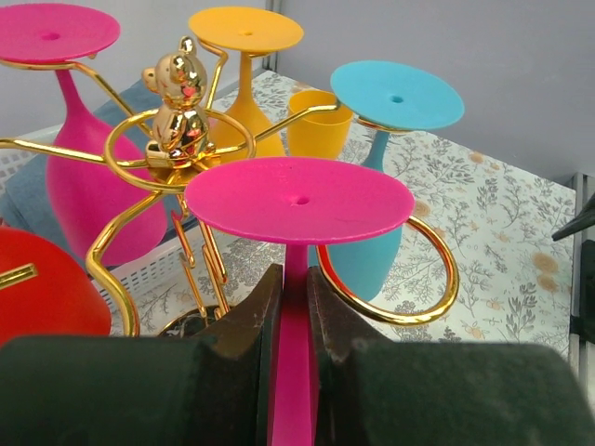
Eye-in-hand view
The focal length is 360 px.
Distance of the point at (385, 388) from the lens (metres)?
Approximately 0.033 metres.
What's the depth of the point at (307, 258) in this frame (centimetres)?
I'd estimate 12.7 centimetres.
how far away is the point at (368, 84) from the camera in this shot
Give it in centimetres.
19.8 centimetres or so.
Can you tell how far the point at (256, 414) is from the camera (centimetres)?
Roughly 6.7 centimetres.
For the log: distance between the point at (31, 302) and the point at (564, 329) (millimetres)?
Somewhere around 572 millimetres.
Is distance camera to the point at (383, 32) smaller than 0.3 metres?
No
